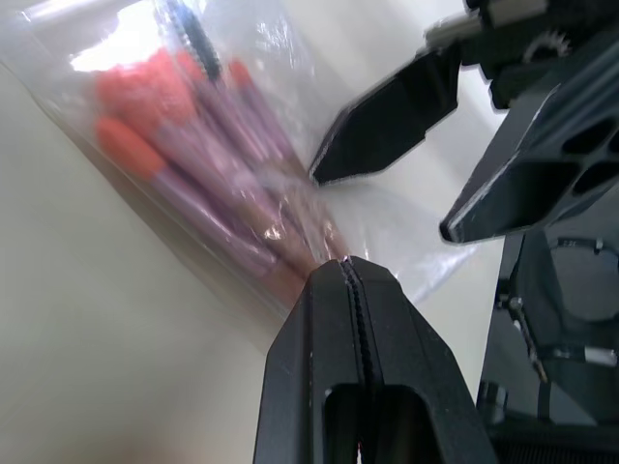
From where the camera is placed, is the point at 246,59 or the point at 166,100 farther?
the point at 246,59

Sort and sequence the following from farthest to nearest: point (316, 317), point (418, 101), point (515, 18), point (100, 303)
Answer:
point (418, 101) > point (515, 18) > point (100, 303) > point (316, 317)

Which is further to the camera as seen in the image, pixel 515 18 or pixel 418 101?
pixel 418 101

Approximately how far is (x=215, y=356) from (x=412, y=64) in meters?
0.121

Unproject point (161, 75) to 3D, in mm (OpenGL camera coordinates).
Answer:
(-41, 43, -105)

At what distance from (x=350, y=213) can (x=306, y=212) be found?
0.027 metres

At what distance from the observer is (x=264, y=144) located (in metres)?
0.124

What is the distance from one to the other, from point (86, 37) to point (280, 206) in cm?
7.0

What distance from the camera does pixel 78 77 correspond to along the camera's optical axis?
98 millimetres

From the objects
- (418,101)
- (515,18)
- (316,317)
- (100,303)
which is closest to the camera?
(316,317)

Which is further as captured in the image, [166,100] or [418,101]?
[418,101]

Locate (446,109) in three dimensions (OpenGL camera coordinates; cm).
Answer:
(5.5, 4.9, -15.4)

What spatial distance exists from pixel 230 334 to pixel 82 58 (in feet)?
0.274

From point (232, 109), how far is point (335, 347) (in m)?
0.086

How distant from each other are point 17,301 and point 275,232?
0.206 ft

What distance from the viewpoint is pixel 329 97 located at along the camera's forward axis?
0.163 m

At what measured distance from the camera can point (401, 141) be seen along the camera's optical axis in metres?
0.154

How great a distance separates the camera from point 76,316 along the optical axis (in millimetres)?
86

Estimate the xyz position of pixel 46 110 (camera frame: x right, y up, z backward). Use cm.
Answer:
(-6.5, 3.0, -9.3)

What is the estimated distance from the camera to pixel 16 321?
0.079m

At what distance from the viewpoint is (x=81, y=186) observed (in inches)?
3.68

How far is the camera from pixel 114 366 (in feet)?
0.288

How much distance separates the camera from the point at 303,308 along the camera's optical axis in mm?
70
